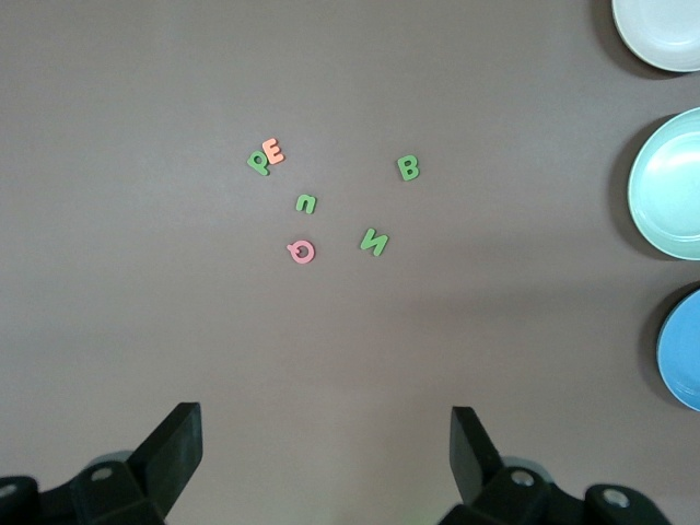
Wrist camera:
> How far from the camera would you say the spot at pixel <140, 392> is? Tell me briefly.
Approximately 648 mm.
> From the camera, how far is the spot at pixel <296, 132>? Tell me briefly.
581 mm.
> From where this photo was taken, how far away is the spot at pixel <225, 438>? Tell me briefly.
I'd estimate 654 mm.
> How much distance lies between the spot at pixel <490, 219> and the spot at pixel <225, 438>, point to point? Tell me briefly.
About 515 mm, straight-line.
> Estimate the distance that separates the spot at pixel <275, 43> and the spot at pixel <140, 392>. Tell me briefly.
They're about 546 mm apart.
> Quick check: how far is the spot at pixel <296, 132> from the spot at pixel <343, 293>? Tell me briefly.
approx 233 mm
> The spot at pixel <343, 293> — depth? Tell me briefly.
About 612 mm.
